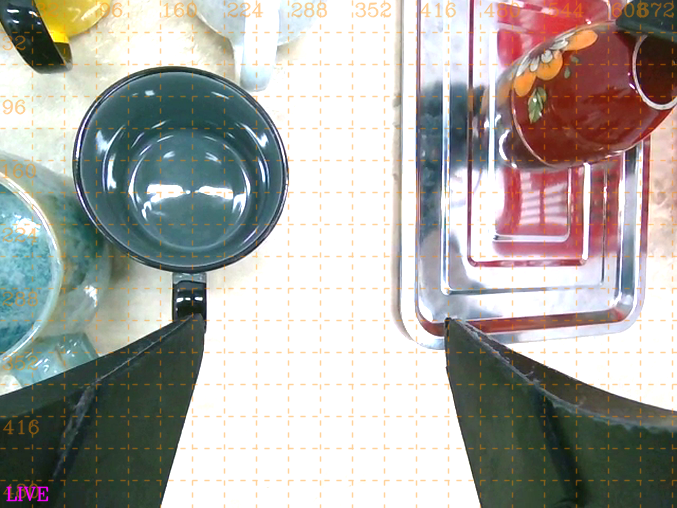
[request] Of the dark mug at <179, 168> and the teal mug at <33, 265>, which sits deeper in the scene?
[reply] the dark mug
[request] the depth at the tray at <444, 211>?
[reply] 32cm
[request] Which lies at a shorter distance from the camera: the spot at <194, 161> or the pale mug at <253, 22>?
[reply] the pale mug at <253, 22>
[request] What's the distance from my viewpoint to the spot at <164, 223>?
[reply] 25cm
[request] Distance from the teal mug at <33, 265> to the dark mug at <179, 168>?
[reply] 11cm
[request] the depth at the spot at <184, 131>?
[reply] 24cm
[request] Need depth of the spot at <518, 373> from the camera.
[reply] 9cm
